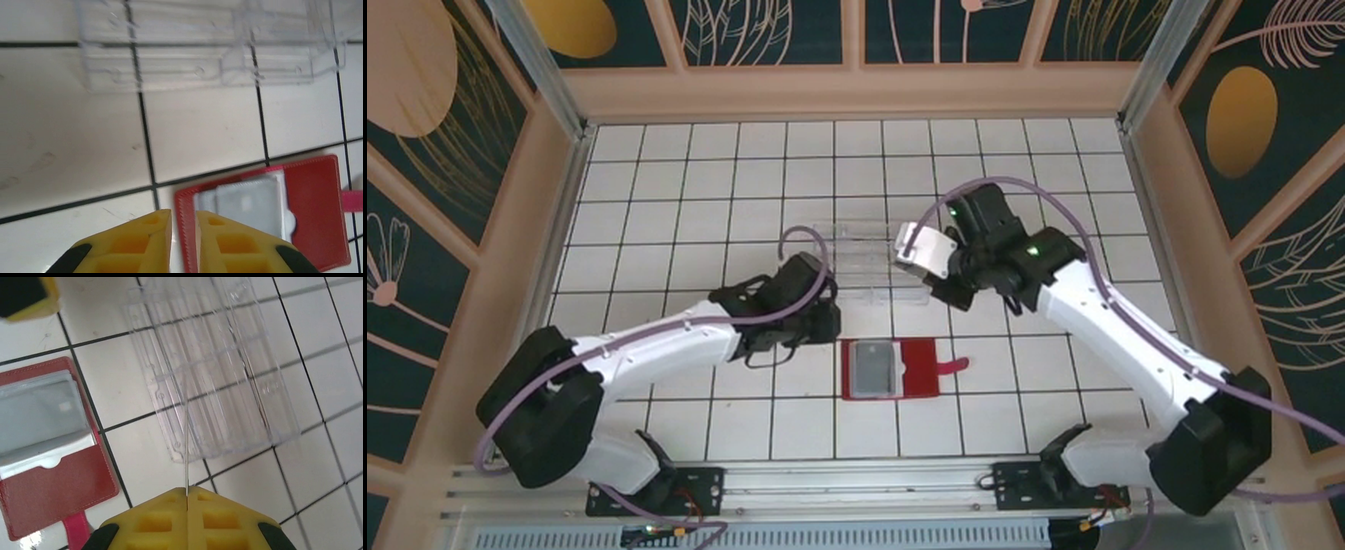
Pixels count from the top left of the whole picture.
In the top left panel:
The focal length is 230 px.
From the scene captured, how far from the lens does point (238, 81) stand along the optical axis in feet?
0.606

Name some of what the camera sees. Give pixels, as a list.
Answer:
- clear tray [199,51]

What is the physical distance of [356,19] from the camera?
235 mm

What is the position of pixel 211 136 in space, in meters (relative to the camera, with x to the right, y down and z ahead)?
(0.023, 0.000, 0.176)

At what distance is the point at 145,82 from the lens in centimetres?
15.9

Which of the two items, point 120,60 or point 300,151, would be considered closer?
point 120,60

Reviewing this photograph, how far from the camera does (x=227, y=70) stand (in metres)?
0.181

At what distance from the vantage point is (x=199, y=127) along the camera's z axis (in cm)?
17.2

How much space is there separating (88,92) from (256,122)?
132mm

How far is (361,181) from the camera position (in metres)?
0.235

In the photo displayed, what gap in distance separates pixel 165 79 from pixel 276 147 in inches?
4.42

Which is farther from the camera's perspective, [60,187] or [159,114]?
[159,114]

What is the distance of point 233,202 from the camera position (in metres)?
0.165

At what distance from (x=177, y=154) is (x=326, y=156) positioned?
5.54 inches

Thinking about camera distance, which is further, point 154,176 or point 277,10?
point 277,10

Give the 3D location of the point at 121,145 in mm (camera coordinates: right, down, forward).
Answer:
(-40, 6, 153)

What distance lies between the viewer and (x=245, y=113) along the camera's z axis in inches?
7.35

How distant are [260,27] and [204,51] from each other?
2.34 inches
